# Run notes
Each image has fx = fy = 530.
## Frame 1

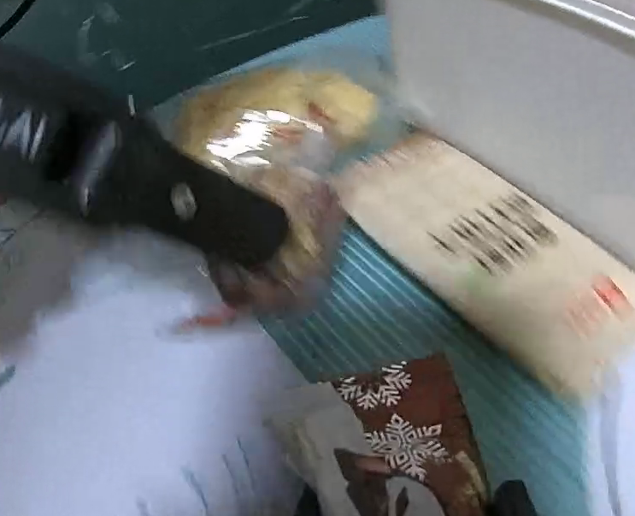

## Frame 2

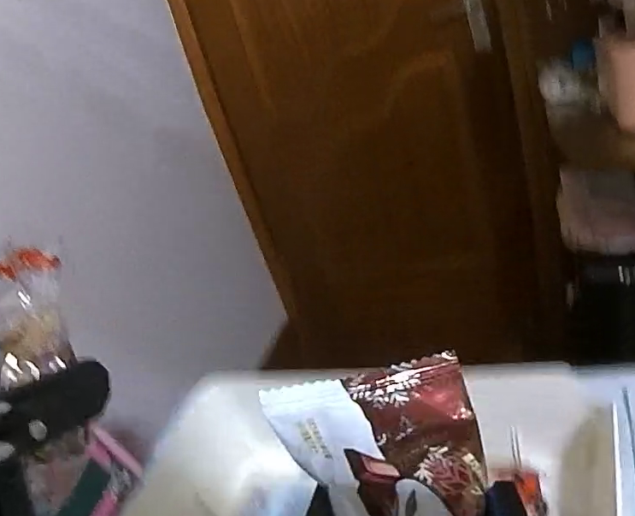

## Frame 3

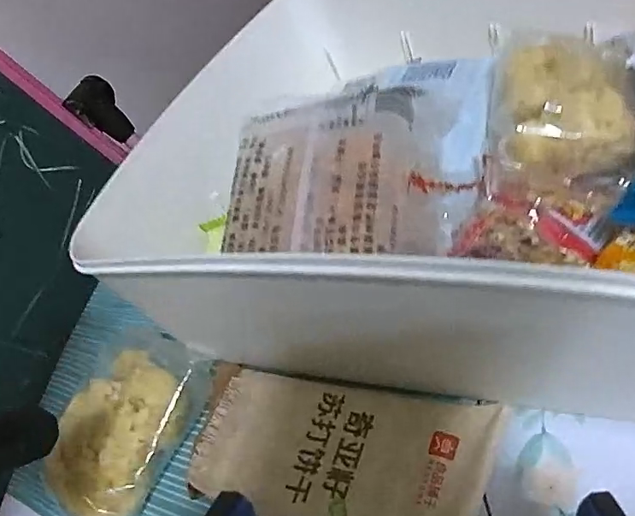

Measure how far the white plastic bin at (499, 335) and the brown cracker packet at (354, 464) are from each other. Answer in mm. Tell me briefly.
Somewhere around 73 mm.
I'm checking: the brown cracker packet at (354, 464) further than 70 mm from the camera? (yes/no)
Yes.
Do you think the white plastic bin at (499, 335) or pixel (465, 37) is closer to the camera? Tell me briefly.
The white plastic bin at (499, 335) is nearer.
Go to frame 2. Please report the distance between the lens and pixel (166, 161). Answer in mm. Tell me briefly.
Maybe 1331 mm.
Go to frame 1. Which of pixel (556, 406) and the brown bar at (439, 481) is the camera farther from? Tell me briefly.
Pixel (556, 406) lies farther out.
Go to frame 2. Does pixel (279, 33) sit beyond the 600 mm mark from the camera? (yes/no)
Yes.
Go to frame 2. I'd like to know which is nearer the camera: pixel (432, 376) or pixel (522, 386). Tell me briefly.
Looks like pixel (432, 376).
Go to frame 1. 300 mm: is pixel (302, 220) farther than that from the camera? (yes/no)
No.
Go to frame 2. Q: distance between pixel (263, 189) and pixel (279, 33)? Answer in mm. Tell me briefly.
Somewhere around 485 mm.
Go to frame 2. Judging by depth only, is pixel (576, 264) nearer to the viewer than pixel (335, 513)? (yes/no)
No.
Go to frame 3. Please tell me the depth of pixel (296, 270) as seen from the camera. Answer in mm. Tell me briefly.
The camera is 135 mm from pixel (296, 270).
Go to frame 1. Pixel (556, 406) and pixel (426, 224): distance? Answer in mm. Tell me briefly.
roughly 71 mm
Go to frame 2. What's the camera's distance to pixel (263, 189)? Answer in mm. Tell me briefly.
Depth: 1606 mm.
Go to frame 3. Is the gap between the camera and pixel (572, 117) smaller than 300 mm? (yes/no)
Yes.
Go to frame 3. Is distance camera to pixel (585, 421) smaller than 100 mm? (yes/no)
No.
